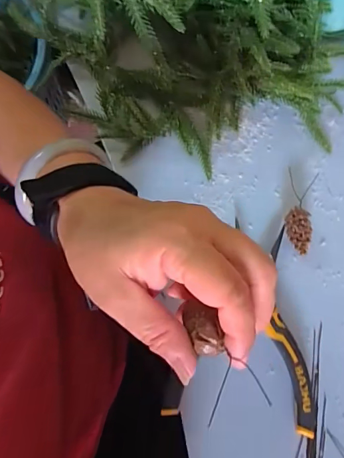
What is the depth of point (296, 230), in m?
0.30
